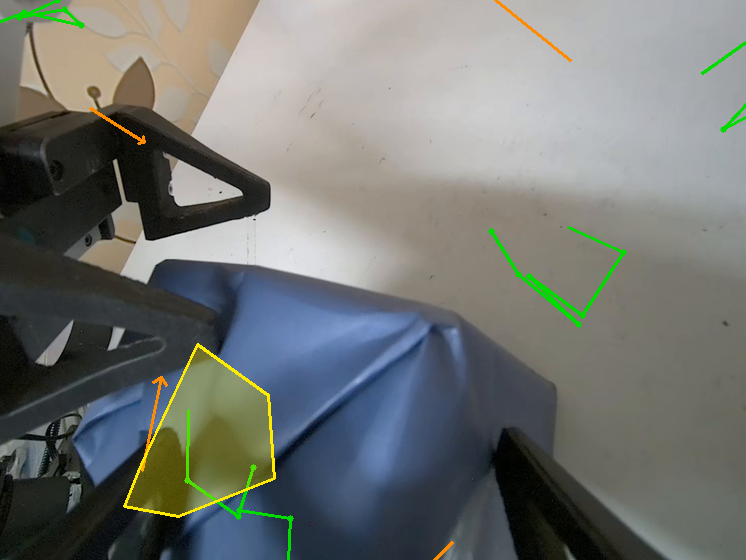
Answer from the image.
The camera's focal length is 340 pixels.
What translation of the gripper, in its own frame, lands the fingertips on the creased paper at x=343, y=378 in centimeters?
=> 0.2 right; 2.3 up; 0.1 forward
